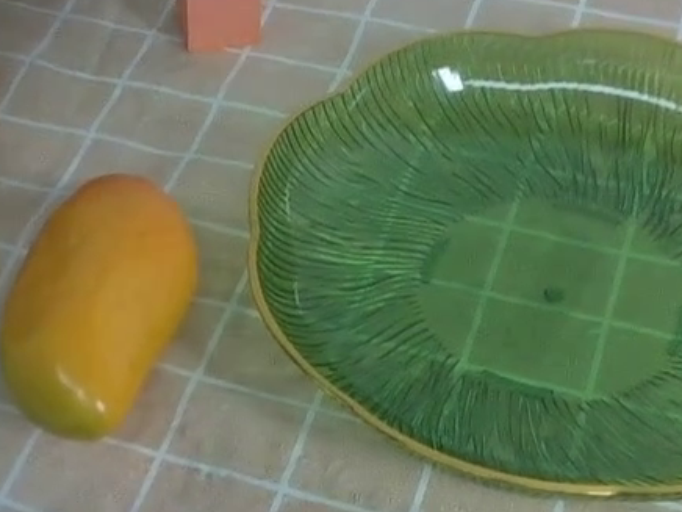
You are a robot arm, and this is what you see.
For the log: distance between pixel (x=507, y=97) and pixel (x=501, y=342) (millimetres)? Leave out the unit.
121

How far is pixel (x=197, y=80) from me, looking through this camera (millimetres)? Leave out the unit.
674

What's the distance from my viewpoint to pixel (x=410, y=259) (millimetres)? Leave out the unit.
597

